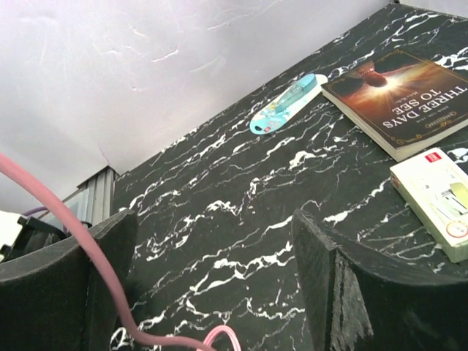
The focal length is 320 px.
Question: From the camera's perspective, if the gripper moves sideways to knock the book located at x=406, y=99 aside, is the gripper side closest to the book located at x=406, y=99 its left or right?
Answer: right

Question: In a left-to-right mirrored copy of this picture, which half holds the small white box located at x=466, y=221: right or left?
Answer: left

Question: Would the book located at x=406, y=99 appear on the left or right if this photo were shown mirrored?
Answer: left

